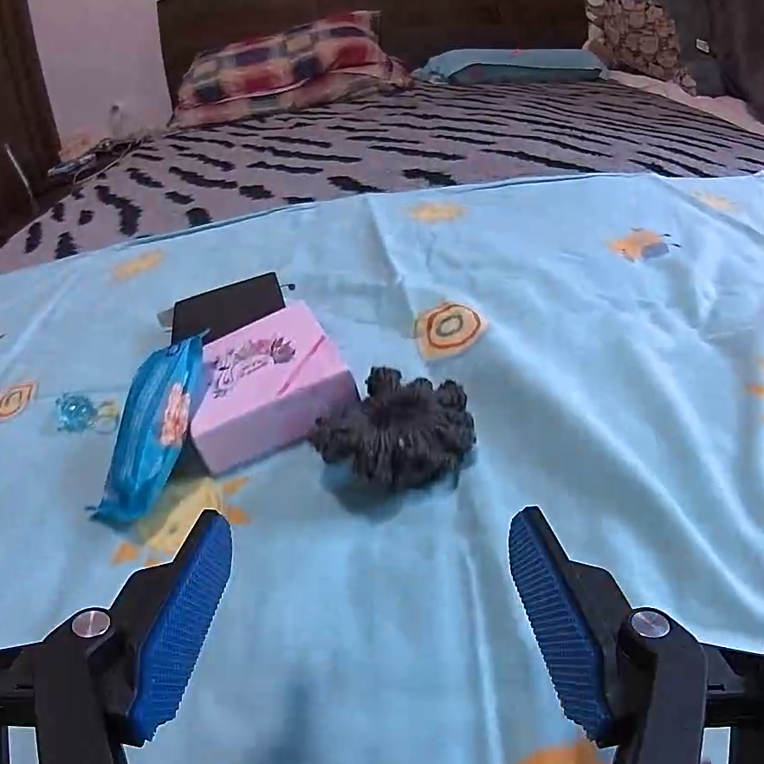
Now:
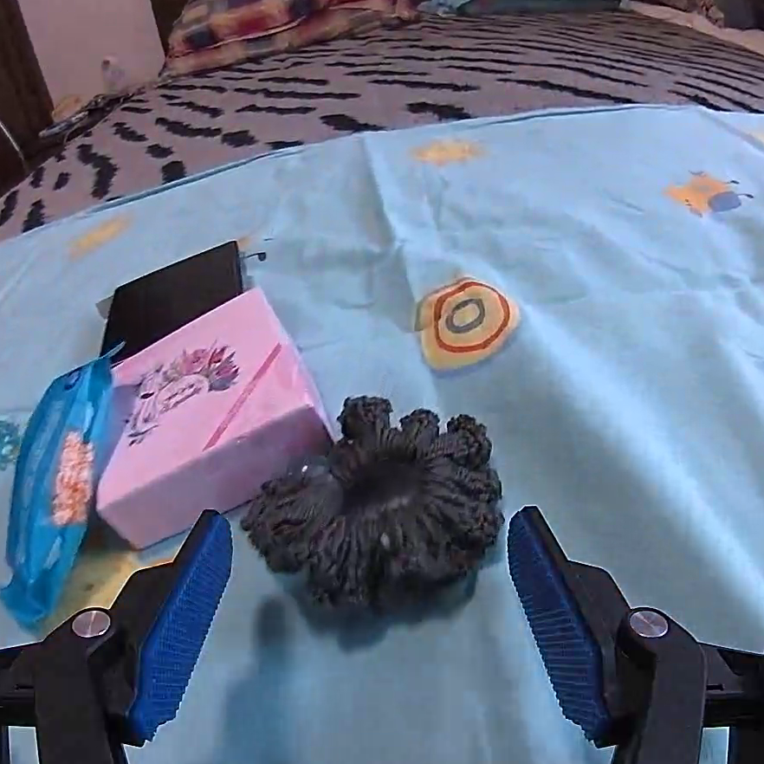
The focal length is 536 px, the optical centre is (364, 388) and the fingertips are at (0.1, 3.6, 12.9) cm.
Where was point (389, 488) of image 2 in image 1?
[402, 417]
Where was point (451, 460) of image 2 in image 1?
[441, 403]
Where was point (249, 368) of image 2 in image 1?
[302, 349]
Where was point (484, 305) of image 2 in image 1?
[463, 319]
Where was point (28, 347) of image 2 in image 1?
[87, 346]
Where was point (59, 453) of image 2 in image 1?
[166, 395]
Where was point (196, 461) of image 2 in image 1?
[270, 403]
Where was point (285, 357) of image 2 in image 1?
[328, 343]
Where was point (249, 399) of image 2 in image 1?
[305, 367]
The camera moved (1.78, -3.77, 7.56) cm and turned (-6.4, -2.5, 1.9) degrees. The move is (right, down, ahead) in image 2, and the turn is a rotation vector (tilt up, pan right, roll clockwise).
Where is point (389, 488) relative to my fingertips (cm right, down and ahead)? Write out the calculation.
Match in image 1: (402, 417)
Lens distortion: small
With the camera's turn undone = (402, 417) rotated by (6.4, 2.5, -1.9) degrees = (426, 355)
Disparity in y = 355 − 488 = -133 px
Pixels from centre = 355 − 388 = -33 px
Depth = (focal length × move down − pixels from centre × move ahead) / disparity = (536 × (-3.77) − (-33) × 7.56) / (-133) = (-2020.72 − (-249.48)) / (-133) = -1771.24 / (-133) = 13.3 cm
Right of the camera = (x − centre x) × depth / focal length = (389 − 364) × 13.3 / 536 = 0.6 cm
Down from the camera = (y − centre y) × depth / focal length = (488 − 388) × 13.3 / 536 = 2.5 cm
Offset = (right, down, depth) − fingertips = (0.6, 2.5, 13.3) − (0.1, 3.6, 12.9) = (0.5, -1.1, 0.4) cm
Between the fingers? maybe
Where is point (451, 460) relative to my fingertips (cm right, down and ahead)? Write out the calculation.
Match in image 1: (441, 403)
Lens distortion: small
With the camera's turn undone = (441, 403) rotated by (6.4, 2.5, -1.9) degrees = (465, 340)
Disparity in y = 340 − 460 = -120 px
Pixels from centre = 340 − 388 = -48 px
Depth = (focal length × move down − pixels from centre × move ahead) / disparity = (536 × (-3.77) − (-48) × 7.56) / (-120) = (-2020.72 − (-362.88)) / (-120) = -1657.84 / (-120) = 13.8 cm
Right of the camera = (x − centre x) × depth / focal length = (451 − 364) × 13.8 / 536 = 2.2 cm
Down from the camera = (y − centre y) × depth / focal length = (460 − 388) × 13.8 / 536 = 1.9 cm
Offset = (right, down, depth) − fingertips = (2.2, 1.9, 13.8) − (0.1, 3.6, 12.9) = (2.1, -1.7, 0.9) cm
Between the fingers? maybe
